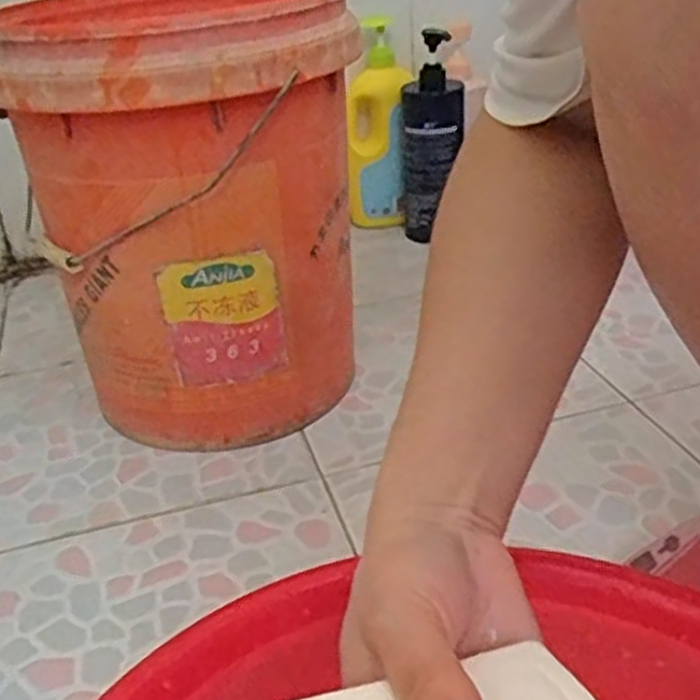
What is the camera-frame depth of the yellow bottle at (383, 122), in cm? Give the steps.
Edges: (384, 16), (370, 228)
Actual span parallel to the image plane ≈ 30.0 cm
Span in the image = √((384 − 370)² + (228 − 16)²) = 212 px
Focal length ≈ 820 px
Distance from the camera = focal length × actual span / span in the image = 820 × 30.0 / 212 = 116.0 cm
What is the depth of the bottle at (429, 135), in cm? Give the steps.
Edges: (429, 27), (429, 242)
Actual span parallel to the image plane ≈ 28.6 cm
Span in the image = 242 − 27 = 215 px
Distance from the camera = focal length × actual span / span in the image = 820 × 28.6 / 215 = 109.1 cm
